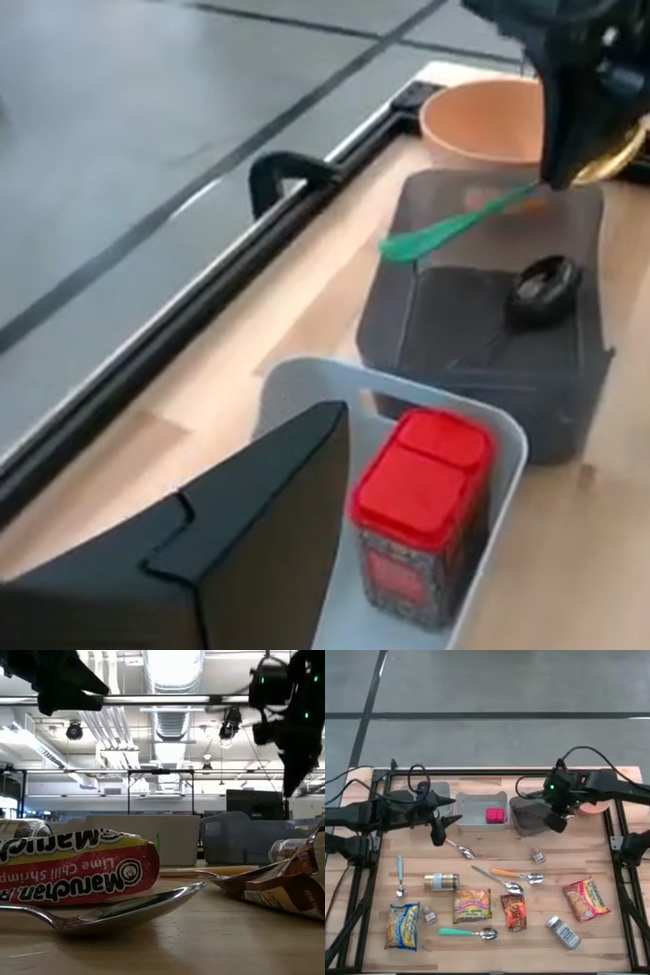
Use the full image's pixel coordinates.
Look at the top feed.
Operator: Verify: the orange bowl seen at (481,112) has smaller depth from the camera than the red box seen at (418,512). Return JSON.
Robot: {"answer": false}
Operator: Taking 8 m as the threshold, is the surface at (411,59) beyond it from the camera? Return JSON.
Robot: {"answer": false}
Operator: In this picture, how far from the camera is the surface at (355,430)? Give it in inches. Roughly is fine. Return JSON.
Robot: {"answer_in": 16}
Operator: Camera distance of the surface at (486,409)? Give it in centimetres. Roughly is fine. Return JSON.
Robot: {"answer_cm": 34}
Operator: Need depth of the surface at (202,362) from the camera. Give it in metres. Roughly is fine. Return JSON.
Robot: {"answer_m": 0.51}
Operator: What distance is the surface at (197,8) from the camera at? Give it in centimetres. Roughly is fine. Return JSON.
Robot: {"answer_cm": 374}
